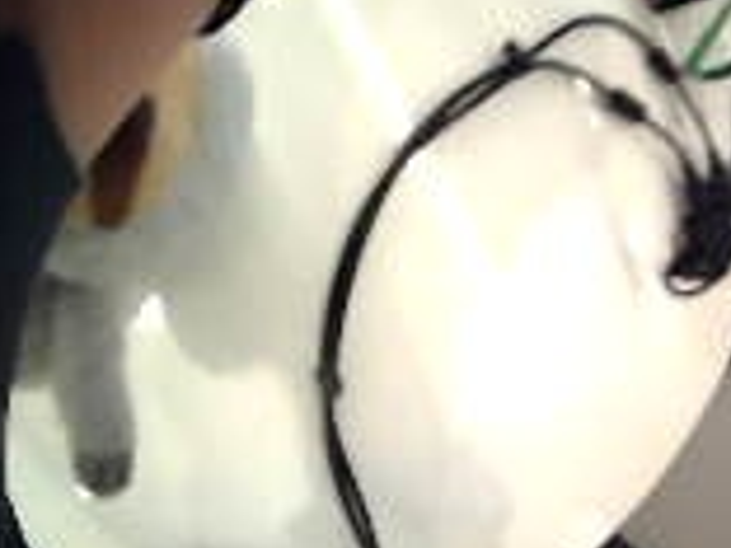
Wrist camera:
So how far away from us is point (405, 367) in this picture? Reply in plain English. The distance from the camera to point (405, 367) is 167mm.
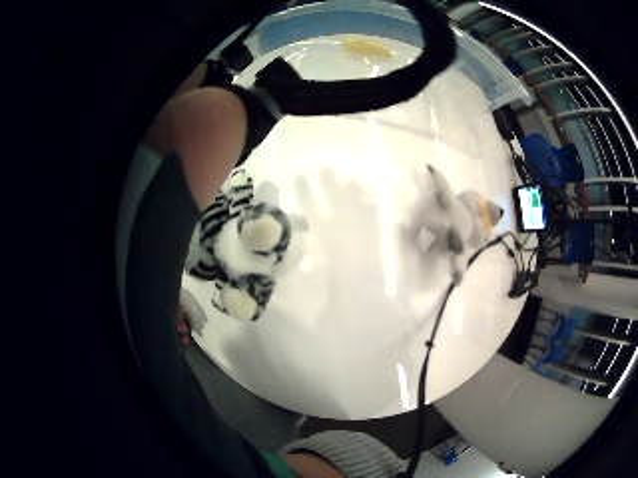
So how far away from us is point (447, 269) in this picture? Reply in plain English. The distance from the camera to point (447, 269) is 230mm.
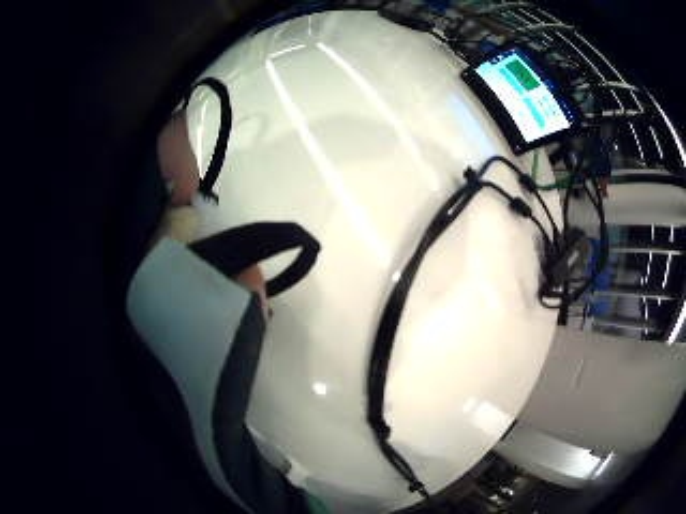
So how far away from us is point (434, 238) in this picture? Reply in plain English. The distance from the camera to point (434, 238) is 93mm.
